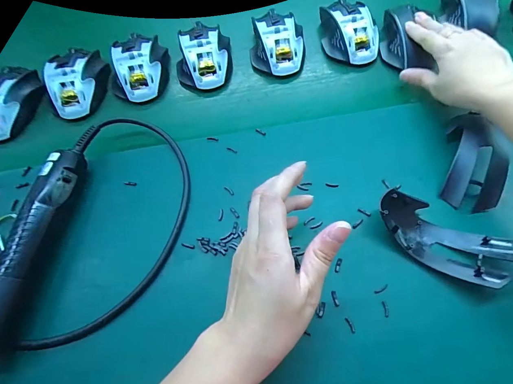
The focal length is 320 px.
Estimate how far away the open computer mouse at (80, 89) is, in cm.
41.9
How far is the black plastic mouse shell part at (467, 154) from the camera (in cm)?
32.7
